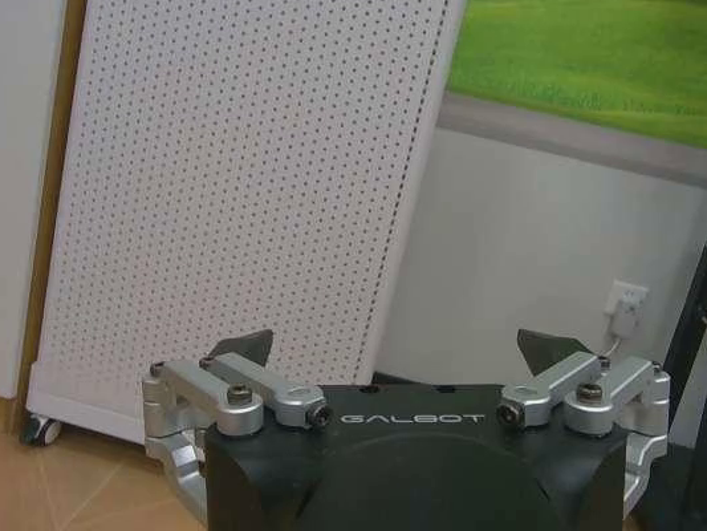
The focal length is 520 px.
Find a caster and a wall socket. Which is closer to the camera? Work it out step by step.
Caster: at (41, 430), depth ~ 87.0 cm
Wall socket: at (625, 304), depth ~ 121.9 cm
Compare the depths: 87.0 < 121.9
Closer to the camera: caster
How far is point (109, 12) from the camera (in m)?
0.765
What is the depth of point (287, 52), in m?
0.749
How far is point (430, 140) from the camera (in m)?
0.764
